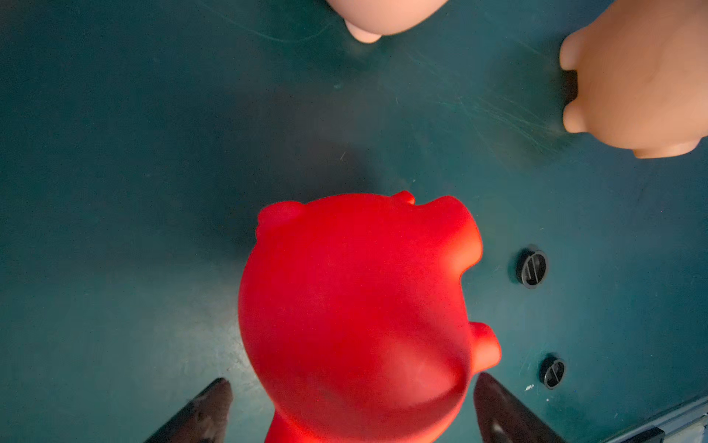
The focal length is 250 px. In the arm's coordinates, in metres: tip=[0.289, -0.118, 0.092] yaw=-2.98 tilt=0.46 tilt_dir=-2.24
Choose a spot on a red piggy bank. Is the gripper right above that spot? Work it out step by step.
Red piggy bank: pixel (367, 351)
Going straight down, the gripper lands at: (310, 288)
Offset right in the image ≈ -0.001 m
Offset up in the image ≈ 0.017 m, after correcting for the viewing angle (in raw pixels, the point is below the landing spot)
Image right, in the arm's axes = (cos(yaw), sin(yaw)) = (cos(-2.98), sin(-2.98)) = (-0.987, -0.161)
Image up, in the arm's axes = (-sin(yaw), cos(yaw)) = (0.161, -0.987)
Move = offset right · image right + offset up · image up = -0.001 · (-0.987, -0.161) + 0.017 · (0.161, -0.987) = (0.004, -0.017) m
Goal = tip + move = (0.289, -0.118) + (0.004, -0.017) = (0.293, -0.135) m
Distance to move = √(0.004² + (-0.017)²) = 0.017 m
Lined up (within 0.02 m)? 0.017 < 0.02, so yes
